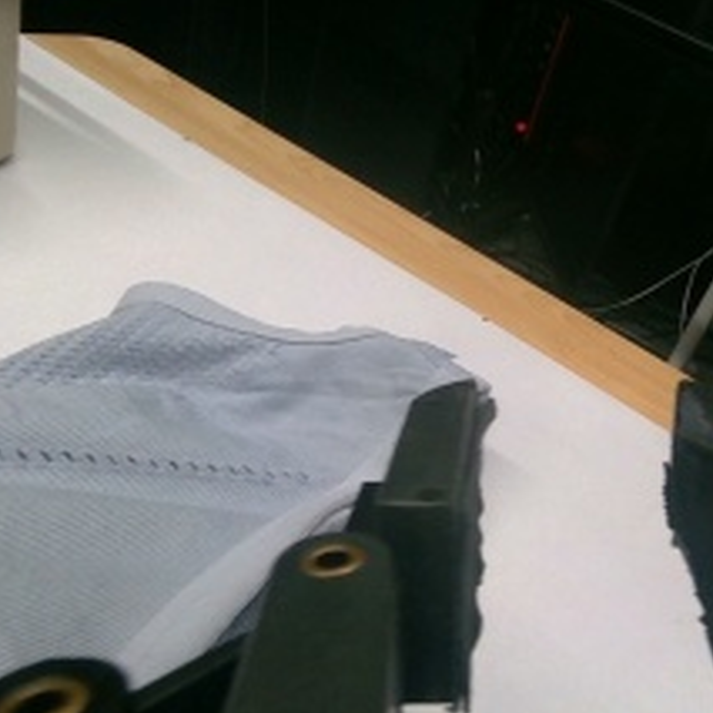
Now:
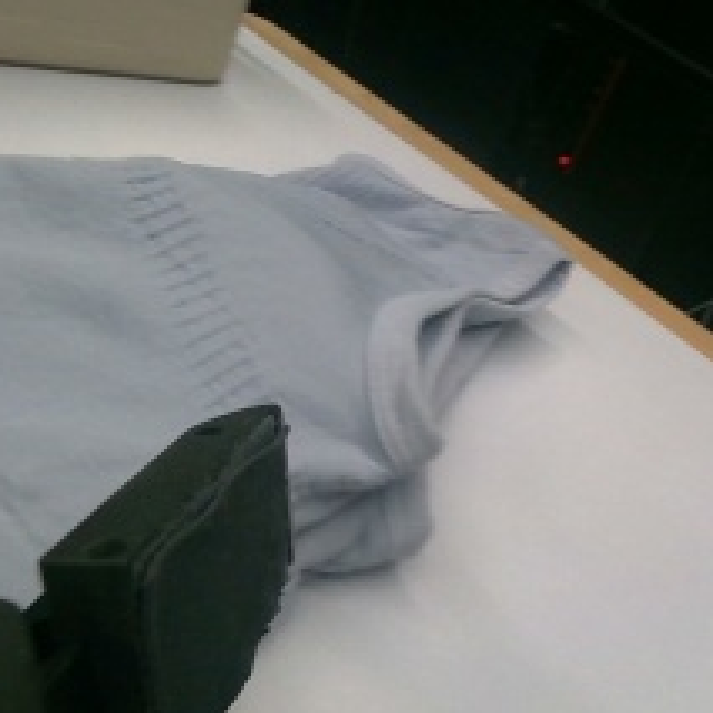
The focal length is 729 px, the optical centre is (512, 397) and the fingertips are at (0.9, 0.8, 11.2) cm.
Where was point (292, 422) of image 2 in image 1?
out of view
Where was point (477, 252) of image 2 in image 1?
[345, 403]
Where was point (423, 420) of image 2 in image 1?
out of view
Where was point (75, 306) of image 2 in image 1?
out of view
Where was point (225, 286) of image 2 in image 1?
out of view
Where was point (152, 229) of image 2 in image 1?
out of view
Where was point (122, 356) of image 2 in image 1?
out of view
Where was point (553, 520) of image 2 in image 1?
out of view
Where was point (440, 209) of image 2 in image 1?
[283, 350]
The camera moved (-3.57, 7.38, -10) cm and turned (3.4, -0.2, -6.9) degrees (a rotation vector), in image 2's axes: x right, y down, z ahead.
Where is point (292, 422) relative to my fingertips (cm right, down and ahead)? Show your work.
Same point in image 1: out of view, so can't triangulate
Estimated depth ≈ 17.1 cm
Right of the camera = (x - centre x) * depth / focal length = (292 - 512) * 17.1 / 729 = -5.2 cm
Down from the camera = (y - centre y) * depth / focal length = (422 - 397) * 17.1 / 729 = 0.6 cm
Offset = (right, down, depth) - fingertips = (-5.2, 0.6, 17.1) - (0.9, 0.8, 11.2) = (-6.1, -0.2, 5.9) cm
Is that point where the fingertips would close? no
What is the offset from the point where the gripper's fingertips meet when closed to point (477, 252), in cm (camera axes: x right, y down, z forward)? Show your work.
Same point in image 1: (345, 403)
Lens distortion: small
Without the rotation = (345, 403) rotated by (-3.4, 0.2, 6.9) degrees = (345, 426)
Shift in y = 426 - 252 = 174 px
Pixels from centre = 426 - 397 = 29 px
Depth = (focal length * move down - pixels from centre * move ahead) / shift = (729 * 7.38 - 29 * (-10)) / 174 = (5380.02 - (-290)) / 174 = 5670.02 / 174 = 32.6 cm
Right of the camera = (x - centre x) * depth / focal length = (477 - 512) * 32.6 / 729 = -1.6 cm
Down from the camera = (y - centre y) * depth / focal length = (252 - 397) * 32.6 / 729 = -6.5 cm
Offset = (right, down, depth) - fingertips = (-1.6, -6.5, 32.6) - (0.9, 0.8, 11.2) = (-2.5, -7.3, 21.4) cm
Is that point where the fingertips would close? no
